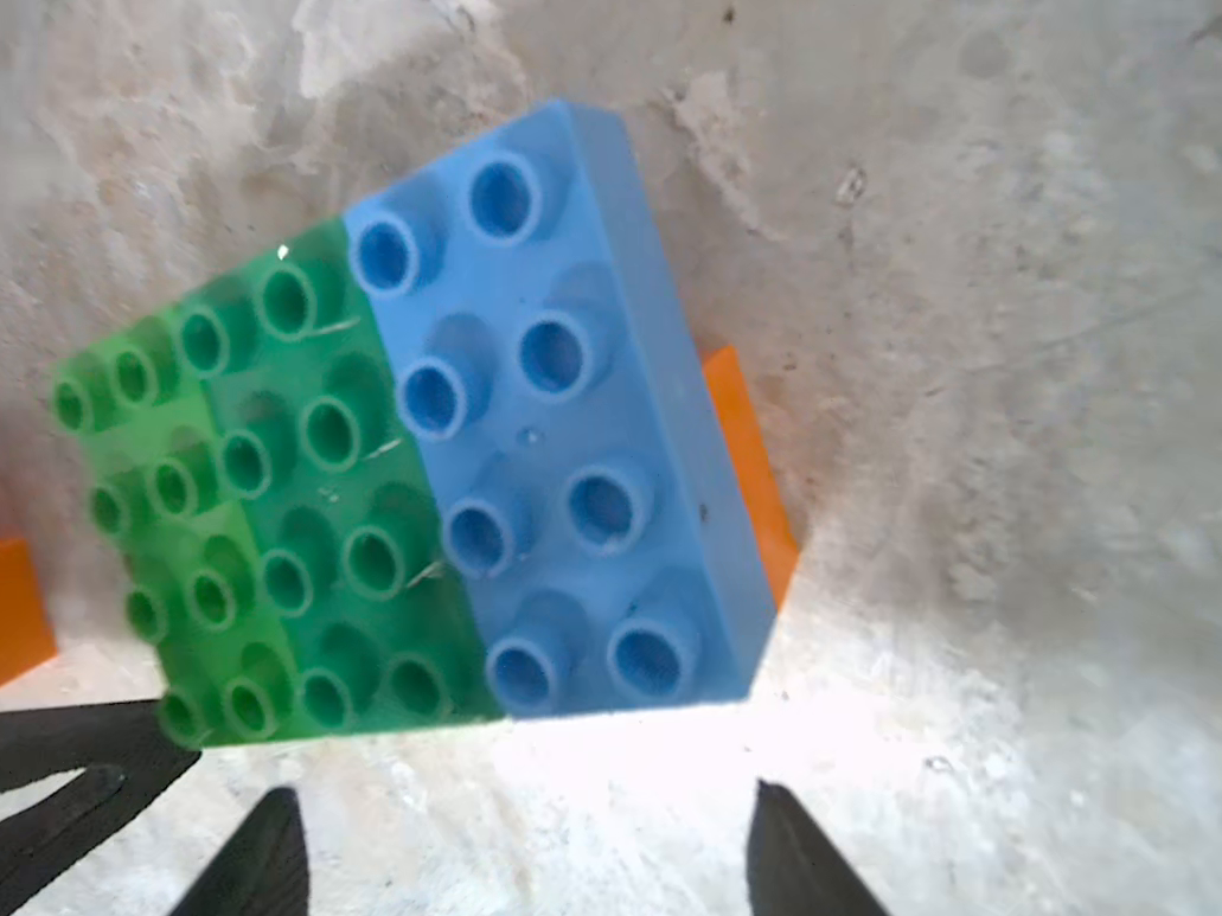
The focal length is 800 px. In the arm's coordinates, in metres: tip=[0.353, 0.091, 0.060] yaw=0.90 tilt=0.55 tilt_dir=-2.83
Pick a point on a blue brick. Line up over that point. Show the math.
Blue brick: pixel (558, 453)
Where the gripper would land: (647, 638)
Offset right in the picture ≈ 0.003 m
Offset up in the picture ≈ 0.042 m
Picture right, in the arm's axes = (cos(yaw), sin(yaw)) = (cos(0.90), sin(0.90)) = (0.622, 0.783)
Picture up, in the arm's axes = (-sin(yaw), cos(yaw)) = (-0.783, 0.622)
Move = offset right × picture right + offset up × picture up = 0.003 × (0.622, 0.783) + 0.042 × (-0.783, 0.622) = (-0.031, 0.028) m
Target = tip + move = (0.353, 0.091) + (-0.031, 0.028) = (0.322, 0.119) m
Distance to move = √((-0.031)² + 0.028²) = 0.042 m
Lined up before moving (within 0.02 m)? 0.042 ≥ 0.02, so no
